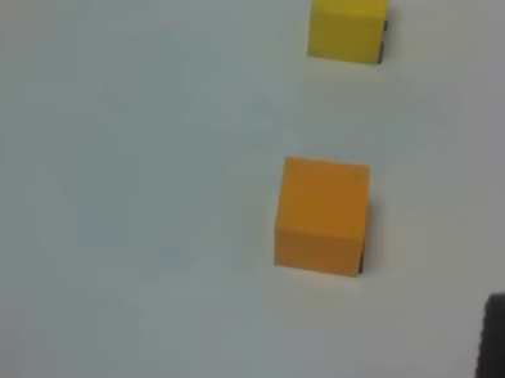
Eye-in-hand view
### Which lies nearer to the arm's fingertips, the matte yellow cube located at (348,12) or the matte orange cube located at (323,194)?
the matte orange cube

